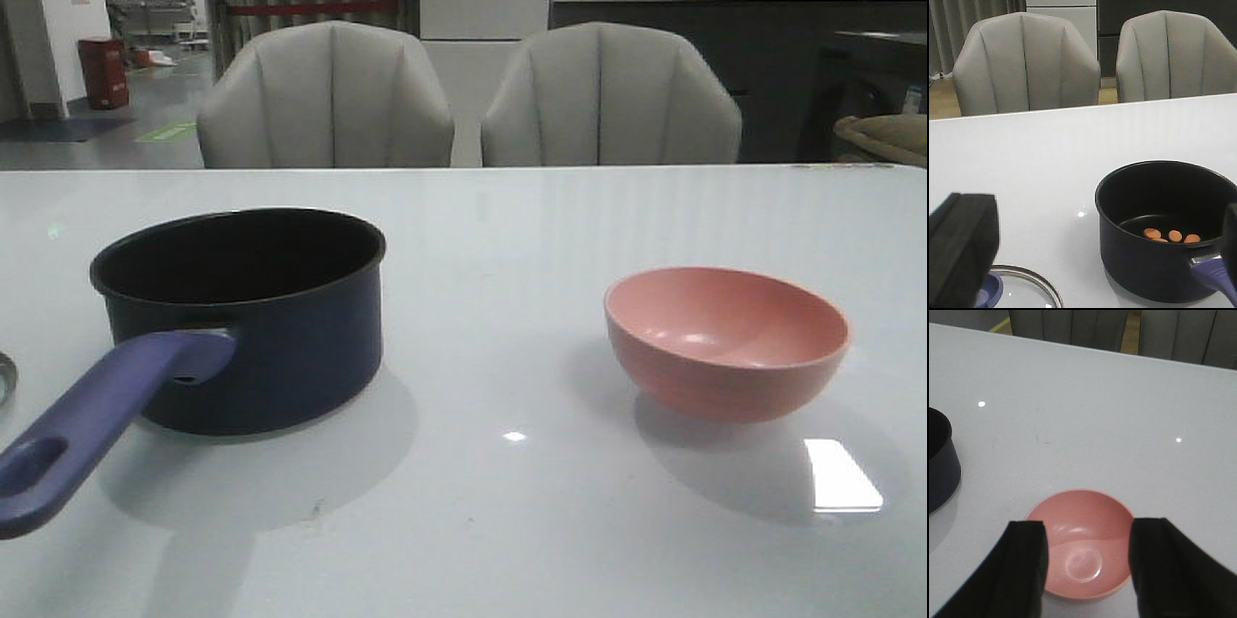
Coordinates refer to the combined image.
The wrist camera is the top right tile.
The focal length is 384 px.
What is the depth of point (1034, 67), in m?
1.37
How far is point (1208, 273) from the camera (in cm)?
33.0
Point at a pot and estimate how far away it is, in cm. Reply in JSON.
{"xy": [1167, 226], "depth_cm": 51.8}
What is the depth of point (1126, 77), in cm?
131.8
